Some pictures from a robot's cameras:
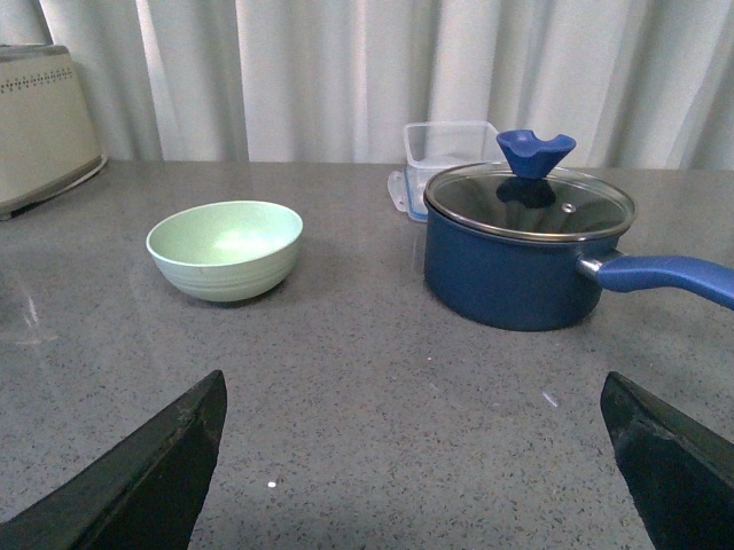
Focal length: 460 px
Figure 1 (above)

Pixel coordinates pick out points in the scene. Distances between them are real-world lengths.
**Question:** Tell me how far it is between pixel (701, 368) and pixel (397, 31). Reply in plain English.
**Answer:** About 0.569 m apart.

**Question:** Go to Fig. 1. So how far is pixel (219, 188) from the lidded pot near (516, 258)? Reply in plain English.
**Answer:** roughly 0.475 m

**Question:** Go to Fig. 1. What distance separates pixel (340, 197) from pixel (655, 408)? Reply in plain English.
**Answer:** Around 0.566 m, point to point.

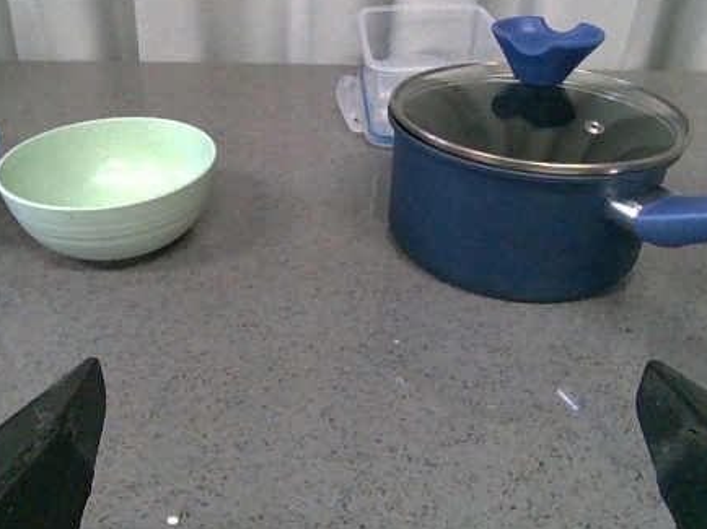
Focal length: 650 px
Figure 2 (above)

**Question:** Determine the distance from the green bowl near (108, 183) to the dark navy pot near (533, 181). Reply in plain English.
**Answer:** ~0.290 m

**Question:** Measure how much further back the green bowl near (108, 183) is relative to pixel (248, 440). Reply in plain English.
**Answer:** Looks like 0.161 m.

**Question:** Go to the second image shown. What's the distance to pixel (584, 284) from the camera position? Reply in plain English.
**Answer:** 0.373 m.

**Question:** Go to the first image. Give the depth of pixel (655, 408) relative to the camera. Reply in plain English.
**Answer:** Pixel (655, 408) sits about 0.085 m away.

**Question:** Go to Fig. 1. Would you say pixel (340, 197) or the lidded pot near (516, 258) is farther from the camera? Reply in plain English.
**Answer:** Pixel (340, 197) is further away.

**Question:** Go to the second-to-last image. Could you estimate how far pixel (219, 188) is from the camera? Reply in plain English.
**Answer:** Depth: 0.659 m.

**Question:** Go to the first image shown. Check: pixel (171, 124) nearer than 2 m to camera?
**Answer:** Yes.

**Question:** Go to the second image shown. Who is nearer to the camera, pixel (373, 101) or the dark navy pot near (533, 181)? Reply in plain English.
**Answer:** Closer: the dark navy pot near (533, 181)

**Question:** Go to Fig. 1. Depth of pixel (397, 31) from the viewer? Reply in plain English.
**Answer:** 0.653 m from the camera.

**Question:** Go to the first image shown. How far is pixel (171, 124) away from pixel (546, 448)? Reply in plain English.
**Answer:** My estimate is 0.735 m.

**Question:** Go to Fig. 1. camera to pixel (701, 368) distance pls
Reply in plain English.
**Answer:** Estimated at 0.332 m.

